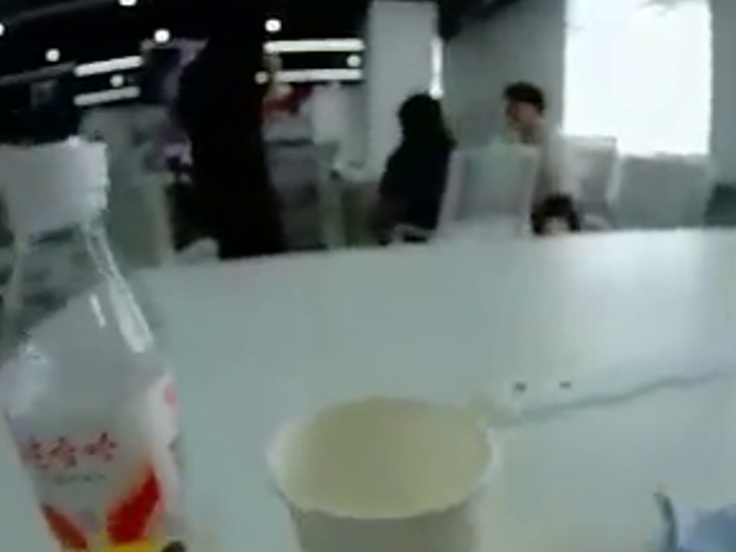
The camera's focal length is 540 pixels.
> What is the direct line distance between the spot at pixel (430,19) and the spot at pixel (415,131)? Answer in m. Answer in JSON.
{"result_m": 3.66}
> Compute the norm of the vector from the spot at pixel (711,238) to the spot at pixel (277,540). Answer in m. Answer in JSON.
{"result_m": 1.02}
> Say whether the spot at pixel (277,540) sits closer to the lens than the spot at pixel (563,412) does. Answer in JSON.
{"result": true}
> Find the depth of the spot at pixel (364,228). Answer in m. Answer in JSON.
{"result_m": 2.95}
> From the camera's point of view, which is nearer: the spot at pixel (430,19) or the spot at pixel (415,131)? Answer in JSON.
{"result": "spot at pixel (415,131)"}
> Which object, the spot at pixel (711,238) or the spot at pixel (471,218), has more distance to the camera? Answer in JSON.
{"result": "spot at pixel (471,218)"}
